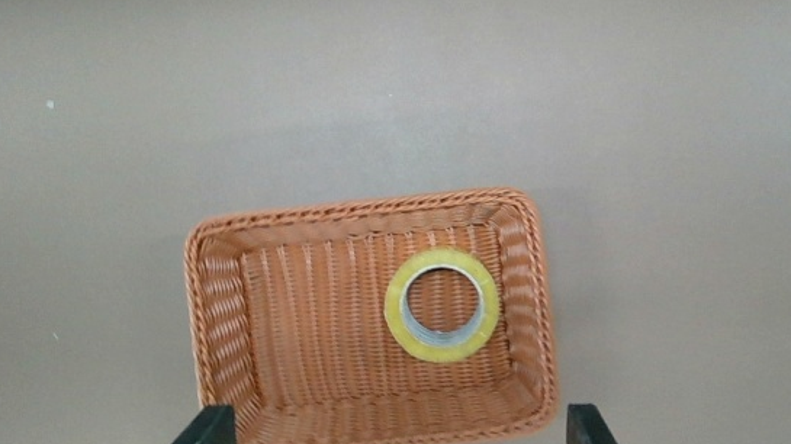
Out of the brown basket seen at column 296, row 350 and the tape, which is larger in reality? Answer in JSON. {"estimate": "brown basket"}
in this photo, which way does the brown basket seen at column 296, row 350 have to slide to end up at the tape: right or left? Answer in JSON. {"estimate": "right"}
